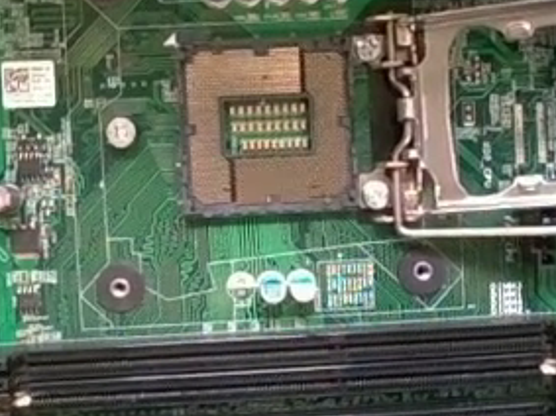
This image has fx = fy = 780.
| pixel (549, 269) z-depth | 19.6 cm. |
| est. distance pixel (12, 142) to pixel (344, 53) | 8.4 cm. |
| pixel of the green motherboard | (105, 214) |
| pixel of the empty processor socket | (268, 126) |
